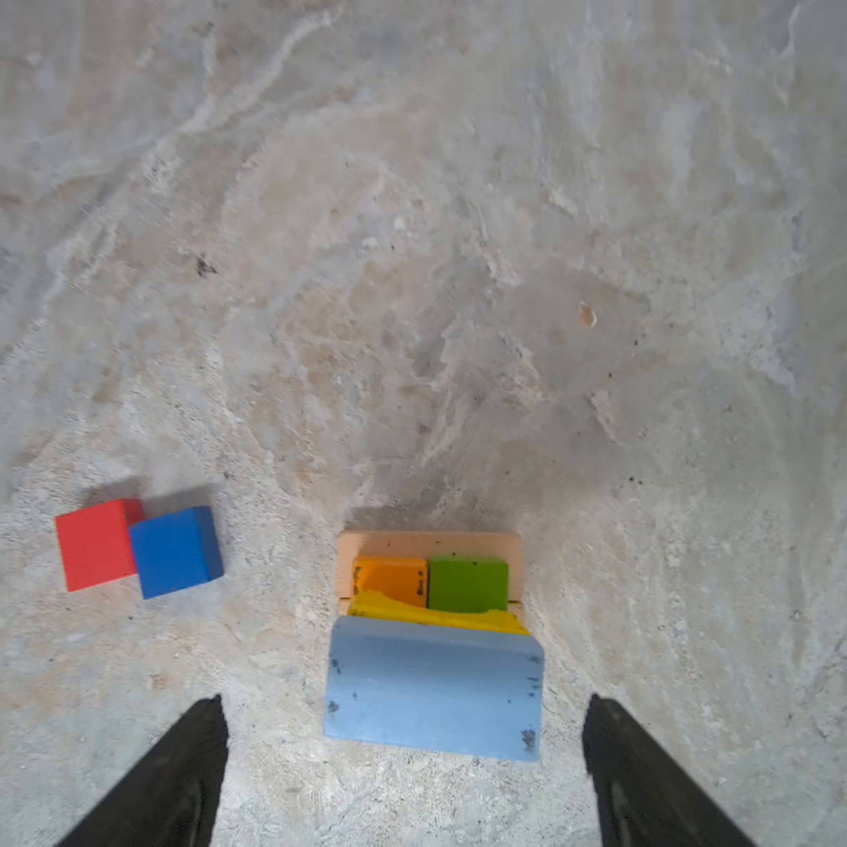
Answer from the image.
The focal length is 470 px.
Counting everything to the gripper's right as seen by the camera, is the small dark-blue wooden cube at (175, 545) one of the things counted?
A: no
B: yes
A
Suppose a gust pushed the green brick at (466, 580) rightward in the camera's view. Would that bring it nearer to the small dark-blue wooden cube at (175, 545) side to side?
A: yes
B: no
B
